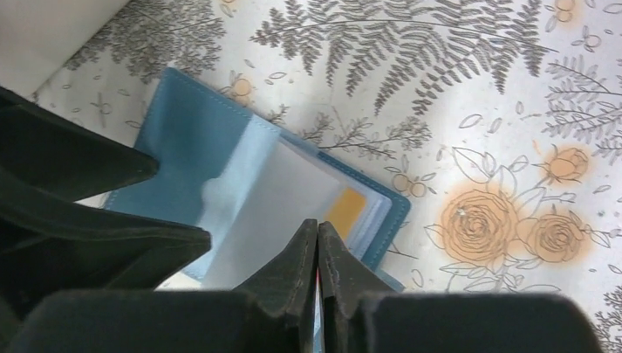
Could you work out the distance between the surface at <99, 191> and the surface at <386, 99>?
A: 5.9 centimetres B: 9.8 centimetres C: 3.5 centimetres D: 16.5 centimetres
D: 16.5 centimetres
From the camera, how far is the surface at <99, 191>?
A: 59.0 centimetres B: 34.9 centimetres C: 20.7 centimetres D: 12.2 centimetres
C: 20.7 centimetres
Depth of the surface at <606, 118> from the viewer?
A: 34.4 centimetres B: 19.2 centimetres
B: 19.2 centimetres
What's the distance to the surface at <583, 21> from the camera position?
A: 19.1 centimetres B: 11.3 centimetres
A: 19.1 centimetres
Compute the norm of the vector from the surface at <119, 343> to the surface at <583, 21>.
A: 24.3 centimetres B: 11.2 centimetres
A: 24.3 centimetres
